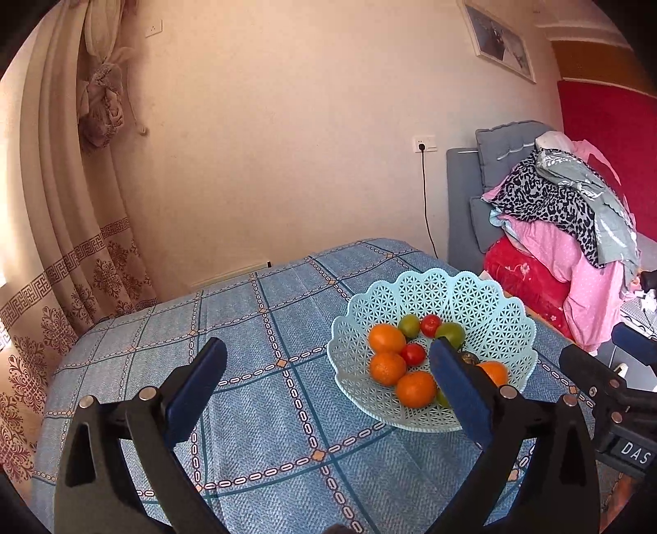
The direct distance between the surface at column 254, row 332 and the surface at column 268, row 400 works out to 12.3 cm.
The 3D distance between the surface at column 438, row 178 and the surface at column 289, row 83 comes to 98.1 cm.
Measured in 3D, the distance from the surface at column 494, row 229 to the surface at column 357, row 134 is 91.9 cm.
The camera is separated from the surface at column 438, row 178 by 133.0 cm.
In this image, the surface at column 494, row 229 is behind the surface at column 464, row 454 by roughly 104.4 cm.
